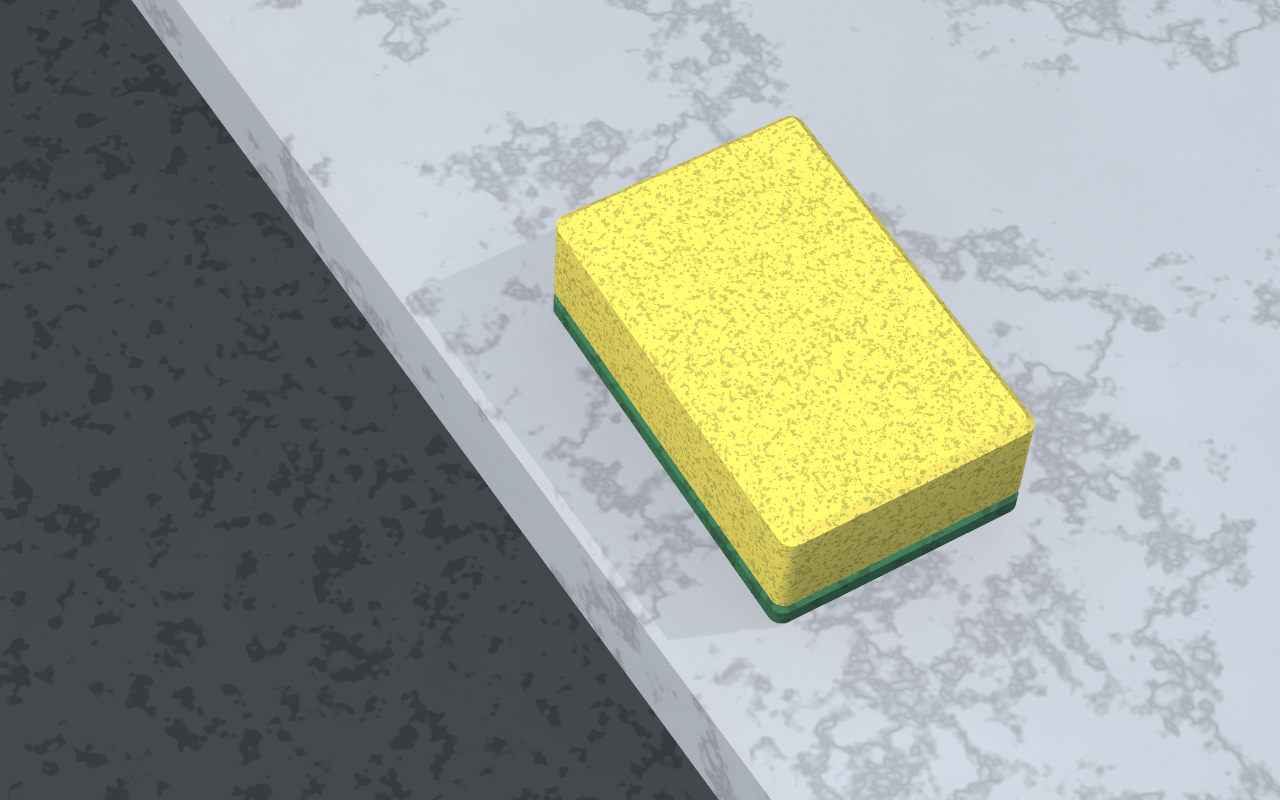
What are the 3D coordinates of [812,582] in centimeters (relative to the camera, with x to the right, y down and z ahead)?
(3.5, 3.7, 71.9)

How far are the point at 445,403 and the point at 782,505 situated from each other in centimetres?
10.4

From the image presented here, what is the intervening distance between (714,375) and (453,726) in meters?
0.923

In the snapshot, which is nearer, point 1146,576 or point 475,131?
point 1146,576

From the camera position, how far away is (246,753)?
161.5cm

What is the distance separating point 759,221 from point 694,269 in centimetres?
1.9

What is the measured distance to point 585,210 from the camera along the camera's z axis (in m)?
0.745

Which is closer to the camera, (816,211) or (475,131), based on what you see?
(816,211)

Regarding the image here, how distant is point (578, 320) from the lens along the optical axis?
757 millimetres

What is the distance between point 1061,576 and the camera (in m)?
0.737

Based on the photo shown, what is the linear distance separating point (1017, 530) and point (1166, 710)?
5.1 centimetres

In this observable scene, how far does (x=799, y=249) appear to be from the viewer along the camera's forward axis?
74.1 centimetres

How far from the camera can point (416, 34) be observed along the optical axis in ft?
2.668

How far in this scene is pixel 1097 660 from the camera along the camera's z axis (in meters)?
0.726

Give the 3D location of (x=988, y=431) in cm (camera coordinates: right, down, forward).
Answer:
(7.1, 0.6, 71.7)

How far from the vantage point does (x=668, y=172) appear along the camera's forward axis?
0.752 m

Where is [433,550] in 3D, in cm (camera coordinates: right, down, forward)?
(-9.8, 7.1, 168.0)

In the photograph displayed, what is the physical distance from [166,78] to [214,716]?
0.381 m

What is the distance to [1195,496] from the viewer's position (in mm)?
750

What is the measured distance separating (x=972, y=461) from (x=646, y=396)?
71mm

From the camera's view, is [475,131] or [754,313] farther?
[475,131]
